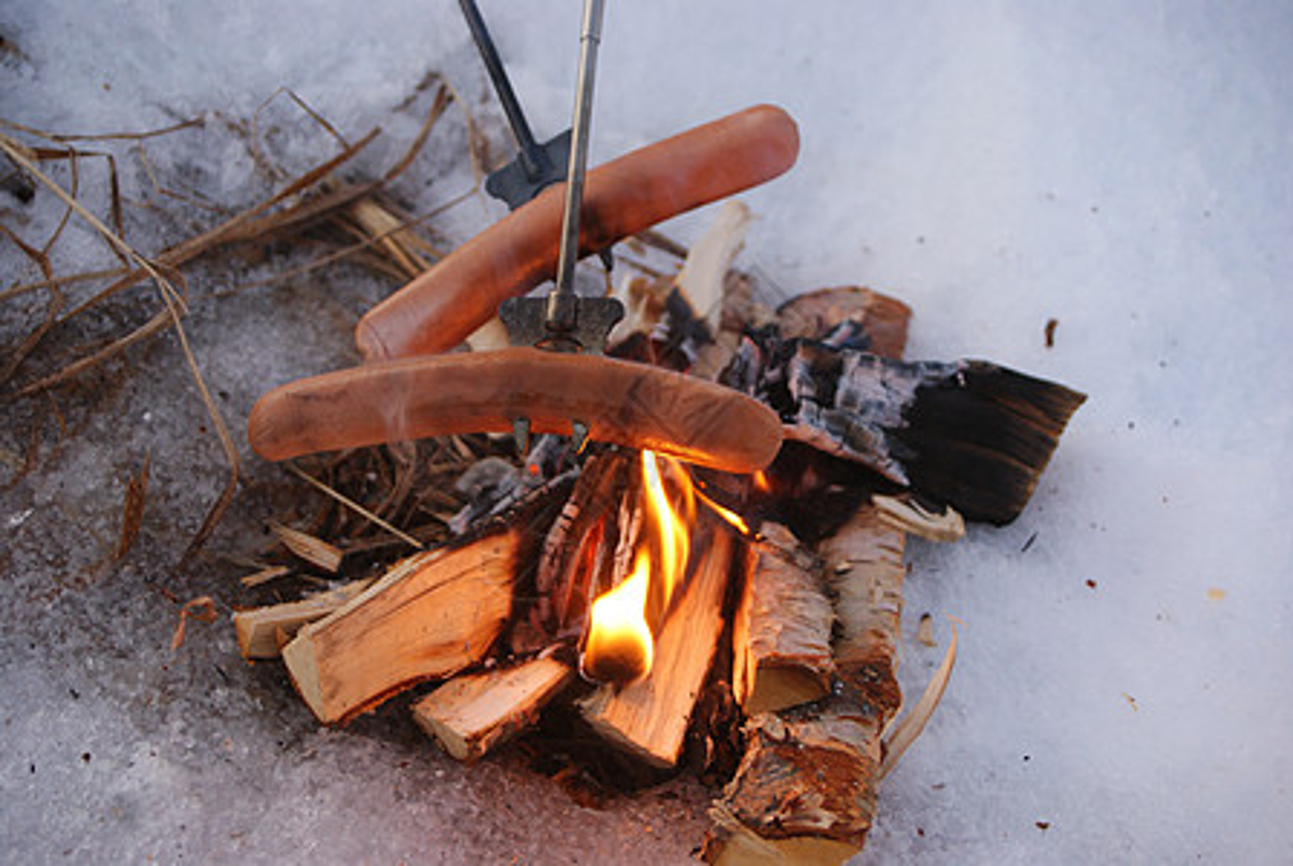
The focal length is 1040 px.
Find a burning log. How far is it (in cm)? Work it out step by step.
Position in the image: (673, 665)
Endpoints: (627, 751), (731, 535)
Size in the image = sqrt((731 - 627)**2 + (751 - 535)**2) = 240 px
Physical size ~ 8.6 cm
Distance = focal length * physical size / size in the image = 1040 * 8.6 / 240 = 37.3 cm
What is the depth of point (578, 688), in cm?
38.0
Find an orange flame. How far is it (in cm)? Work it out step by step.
Position in the image: (645, 581)
Endpoints: (607, 679), (679, 466)
Size in the image = sqrt((679 - 607)**2 + (679 - 466)**2) = 225 px
Physical size ~ 8.1 cm
Distance = focal length * physical size / size in the image = 1040 * 8.1 / 225 = 37.4 cm
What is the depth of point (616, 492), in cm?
41.5
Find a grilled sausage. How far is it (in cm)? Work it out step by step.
Position in the image: (515, 396)
Endpoints: (261, 402), (774, 414)
Size in the image = sqrt((774 - 261)**2 + (414 - 402)**2) = 513 px
Physical size ~ 15.3 cm
Distance = focal length * physical size / size in the image = 1040 * 15.3 / 513 = 31.0 cm
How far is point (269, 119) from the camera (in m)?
0.516
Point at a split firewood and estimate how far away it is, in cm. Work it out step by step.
Position in the image: (408, 627)
Endpoints: (301, 694), (520, 547)
Size in the image = sqrt((520 - 301)**2 + (694 - 547)**2) = 264 px
Physical size ~ 9.4 cm
Distance = focal length * physical size / size in the image = 1040 * 9.4 / 264 = 37.0 cm
